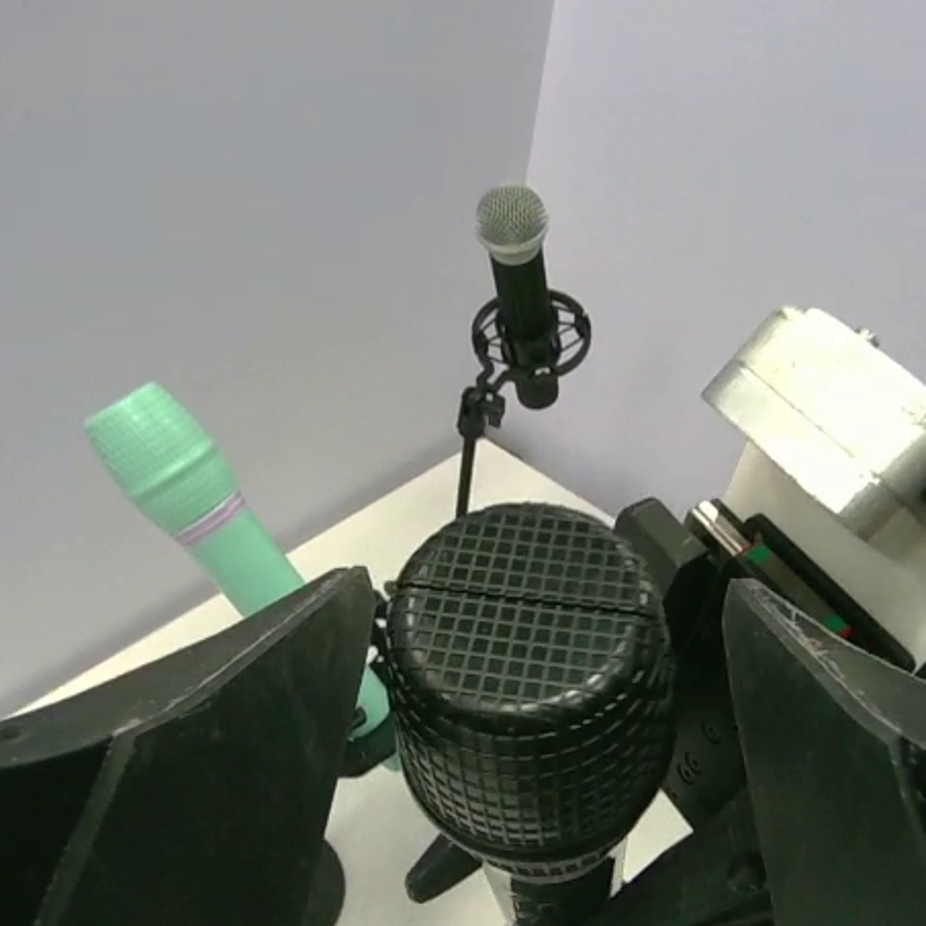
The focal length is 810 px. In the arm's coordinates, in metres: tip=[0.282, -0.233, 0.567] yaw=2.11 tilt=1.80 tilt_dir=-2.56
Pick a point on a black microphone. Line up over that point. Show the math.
Black microphone: pixel (530, 659)
Where the gripper would land: (543, 591)
Error right in the picture: about -0.003 m
Error up in the picture: about -0.026 m
Picture right, in the arm's axes = (cos(yaw), sin(yaw)) = (cos(2.11), sin(2.11)) = (-0.513, 0.858)
Picture up, in the arm's axes = (-sin(yaw), cos(yaw)) = (-0.858, -0.513)
Move = error right * picture right + error up * picture up = -0.003 * (-0.513, 0.858) + (-0.026) * (-0.858, -0.513) = (0.024, 0.011) m
Goal = tip + move = (0.282, -0.233) + (0.024, 0.011) = (0.306, -0.222) m
Distance to move = sqrt(0.024^2 + 0.011^2) = 0.026 m
Lined up already (within 0.02 m)? 0.026 >= 0.02, so no
